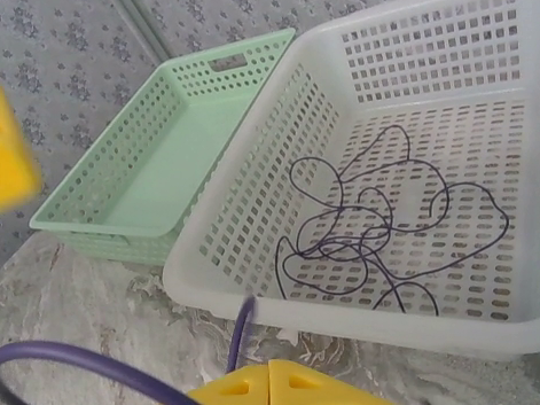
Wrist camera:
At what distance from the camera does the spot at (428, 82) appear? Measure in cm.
Roughly 47.2 cm.

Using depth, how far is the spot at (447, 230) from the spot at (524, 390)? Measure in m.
It's about 0.131 m.

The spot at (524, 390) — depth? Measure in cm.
It's roughly 26.8 cm from the lens.

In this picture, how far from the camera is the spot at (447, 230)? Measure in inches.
Looks like 14.2 in.

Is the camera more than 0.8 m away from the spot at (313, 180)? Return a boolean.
false

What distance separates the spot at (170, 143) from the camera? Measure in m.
The depth is 0.689 m.

